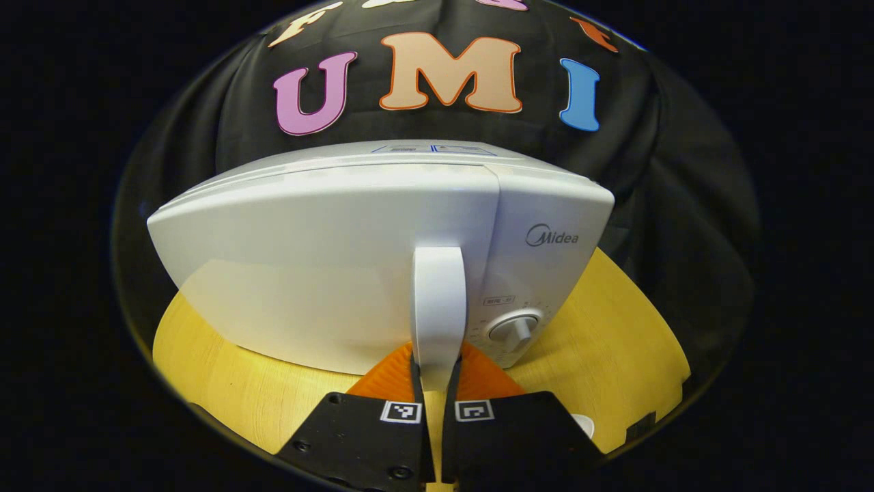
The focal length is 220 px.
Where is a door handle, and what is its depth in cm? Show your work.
Location: (438, 301)
Endpoints: (411, 319), (466, 319)
Size in the image = 466 - 411 = 55 px
Real size ≈ 2.1 cm
Depth = focal length · real size / size in the image = 220 · 2.1 / 55 = 8.4 cm
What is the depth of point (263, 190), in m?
0.069
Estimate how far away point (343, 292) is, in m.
0.105
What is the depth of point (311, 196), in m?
0.071
